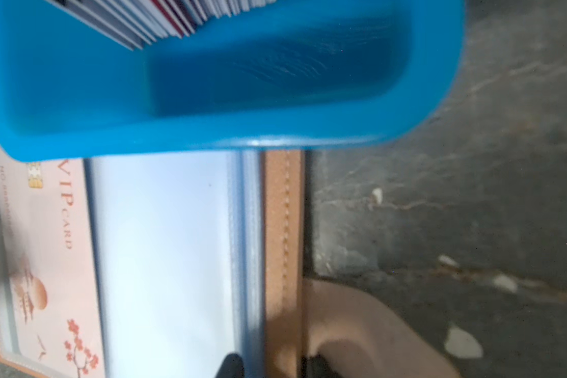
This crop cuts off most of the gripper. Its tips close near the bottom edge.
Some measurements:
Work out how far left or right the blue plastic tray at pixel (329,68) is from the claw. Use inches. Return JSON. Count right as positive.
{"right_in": 0.5}
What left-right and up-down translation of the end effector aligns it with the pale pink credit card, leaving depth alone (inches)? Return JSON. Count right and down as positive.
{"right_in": -3.5, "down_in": -0.8}
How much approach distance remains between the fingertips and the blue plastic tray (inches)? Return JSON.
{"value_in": 1.0}
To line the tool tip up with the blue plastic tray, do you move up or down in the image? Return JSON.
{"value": "up"}
